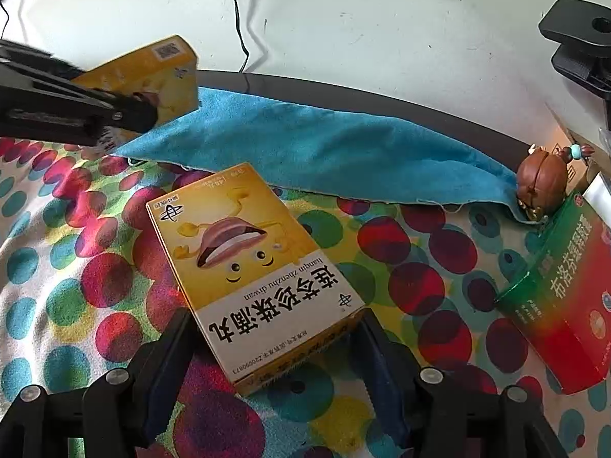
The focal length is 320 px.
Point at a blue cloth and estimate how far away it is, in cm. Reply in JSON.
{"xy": [338, 153], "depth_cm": 18.5}
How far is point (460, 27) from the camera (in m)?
0.185
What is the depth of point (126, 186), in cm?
17.5
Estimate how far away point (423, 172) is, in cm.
17.9
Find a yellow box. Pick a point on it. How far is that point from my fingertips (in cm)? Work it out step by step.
Where the fingertips would meet: pixel (276, 321), depth: about 12.9 cm
Yellow box: pixel (267, 298), depth: about 10.1 cm
Forward = object depth - fingertip depth = 10.1 - 12.9 = -2.8 cm
Right of the fingertips: about -0.3 cm
Down from the fingertips: about -1.6 cm
Distance = sqrt(forward^2 + right^2 + down^2) = sqrt((-2.8)^2 + (-0.3)^2 + (-1.6)^2) = 3.2 cm
